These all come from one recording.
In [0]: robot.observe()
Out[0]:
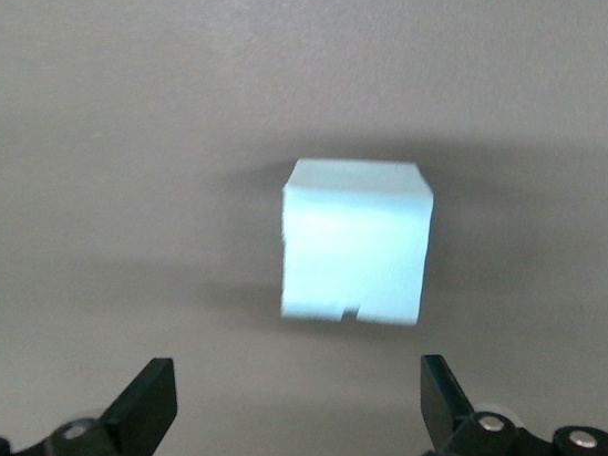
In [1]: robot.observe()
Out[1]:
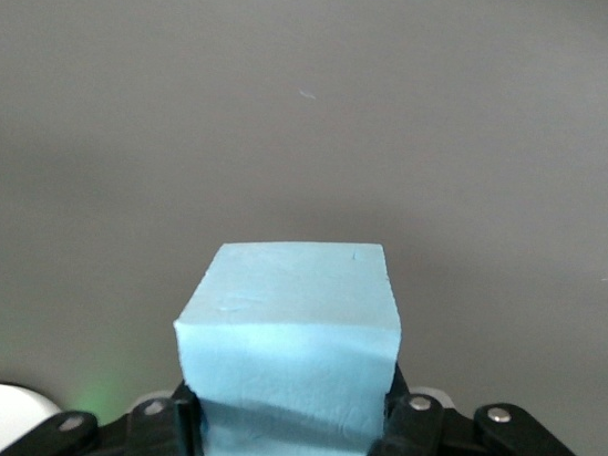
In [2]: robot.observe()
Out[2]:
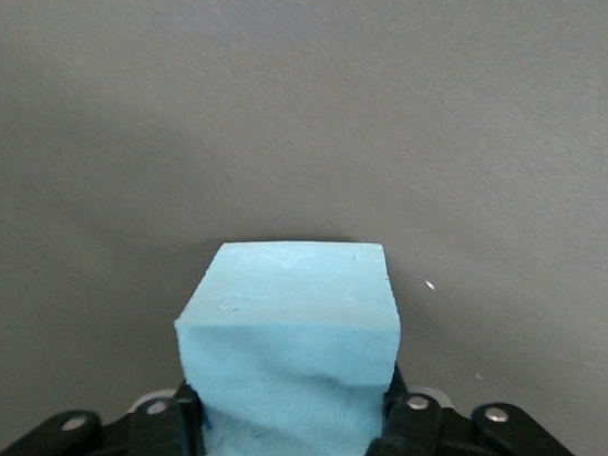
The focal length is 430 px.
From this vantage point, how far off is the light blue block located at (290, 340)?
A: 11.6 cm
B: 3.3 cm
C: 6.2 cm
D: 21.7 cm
A

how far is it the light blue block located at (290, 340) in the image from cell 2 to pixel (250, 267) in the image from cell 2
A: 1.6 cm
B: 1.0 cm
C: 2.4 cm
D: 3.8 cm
D

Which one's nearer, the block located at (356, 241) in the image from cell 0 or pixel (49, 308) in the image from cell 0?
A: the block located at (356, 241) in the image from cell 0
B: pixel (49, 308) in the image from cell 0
A

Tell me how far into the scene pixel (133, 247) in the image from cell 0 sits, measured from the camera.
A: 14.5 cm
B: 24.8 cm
B

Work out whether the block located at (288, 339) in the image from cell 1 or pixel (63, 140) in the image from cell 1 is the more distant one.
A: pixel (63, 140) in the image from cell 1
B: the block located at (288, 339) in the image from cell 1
A

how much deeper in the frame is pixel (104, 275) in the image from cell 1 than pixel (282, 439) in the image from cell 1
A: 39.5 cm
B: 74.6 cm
A

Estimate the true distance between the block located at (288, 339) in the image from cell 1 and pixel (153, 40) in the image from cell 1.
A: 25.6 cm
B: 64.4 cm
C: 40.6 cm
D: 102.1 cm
C

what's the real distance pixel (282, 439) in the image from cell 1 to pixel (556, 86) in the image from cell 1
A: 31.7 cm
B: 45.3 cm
B

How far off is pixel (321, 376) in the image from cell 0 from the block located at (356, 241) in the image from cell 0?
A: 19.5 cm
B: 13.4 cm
B

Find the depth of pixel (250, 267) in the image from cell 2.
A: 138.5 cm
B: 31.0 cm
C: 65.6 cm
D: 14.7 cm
D

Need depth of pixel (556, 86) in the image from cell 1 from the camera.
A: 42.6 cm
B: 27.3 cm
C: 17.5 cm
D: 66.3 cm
A

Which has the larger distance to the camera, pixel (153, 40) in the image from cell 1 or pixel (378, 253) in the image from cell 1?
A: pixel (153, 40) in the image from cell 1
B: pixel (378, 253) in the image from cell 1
A

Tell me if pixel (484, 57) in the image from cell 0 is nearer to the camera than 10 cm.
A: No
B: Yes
A

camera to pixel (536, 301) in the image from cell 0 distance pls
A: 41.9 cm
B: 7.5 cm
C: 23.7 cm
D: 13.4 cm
C

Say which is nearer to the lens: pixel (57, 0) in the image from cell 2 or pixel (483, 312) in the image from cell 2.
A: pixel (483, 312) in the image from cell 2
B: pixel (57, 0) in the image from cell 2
B

